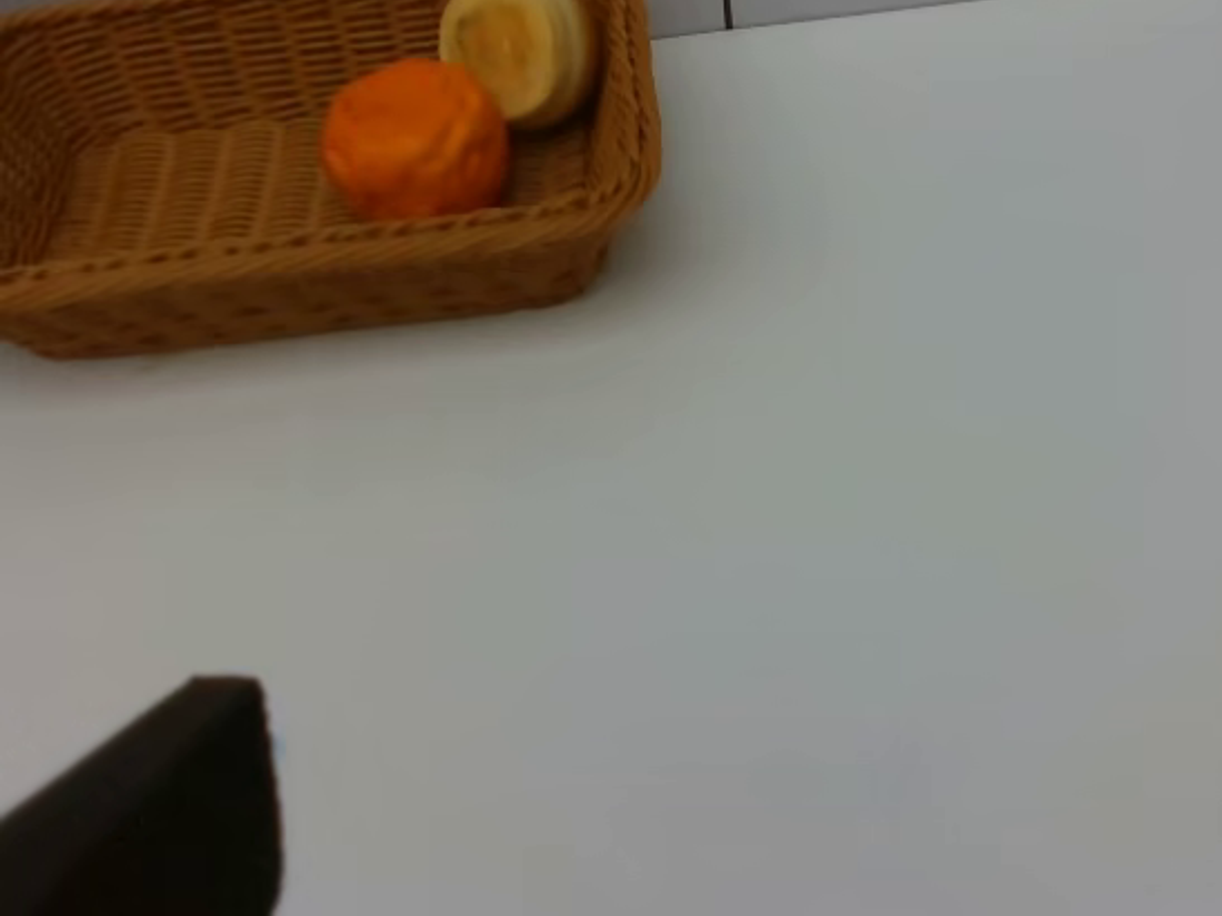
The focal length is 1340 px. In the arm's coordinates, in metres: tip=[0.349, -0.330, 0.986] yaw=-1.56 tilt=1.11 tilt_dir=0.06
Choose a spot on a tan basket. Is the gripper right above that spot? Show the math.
Tan basket: at (293, 302)
Going straight down, the gripper lands: below the picture
Error right in the picture: about -0.188 m
Error up in the picture: about 0.310 m
Picture right, in the arm's axes = (cos(yaw), sin(yaw)) = (cos(-1.56), sin(-1.56)) = (0.011, -1.000)
Picture up, in the arm's axes = (-sin(yaw), cos(yaw)) = (1.000, 0.011)
Move = error right * picture right + error up * picture up = -0.188 * (0.011, -1.000) + 0.310 * (1.000, 0.011) = (0.308, 0.191) m
New position = tip + move = (0.349, -0.330) + (0.308, 0.191) = (0.657, -0.139) m
Length of the move = sqrt(0.308^2 + 0.191^2) = 0.362 m
Lined up (within 0.02 m)? 0.362 >= 0.02, so no
